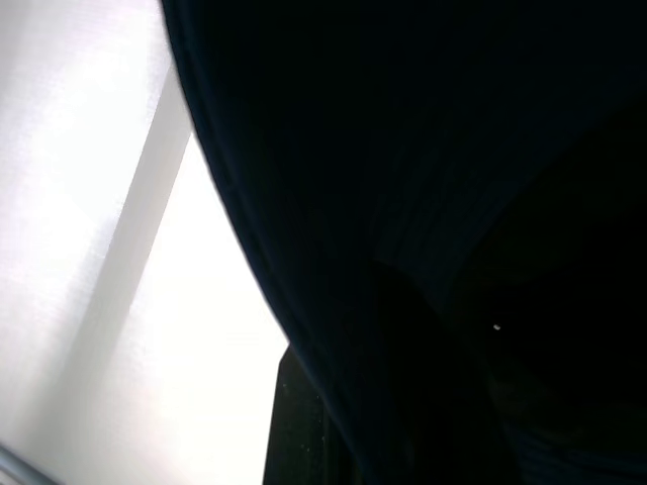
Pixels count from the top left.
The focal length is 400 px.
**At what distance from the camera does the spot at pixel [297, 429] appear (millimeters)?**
61 mm

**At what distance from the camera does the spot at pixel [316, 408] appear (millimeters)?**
64 mm

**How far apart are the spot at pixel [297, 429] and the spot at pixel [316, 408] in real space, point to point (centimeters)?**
0.5 cm

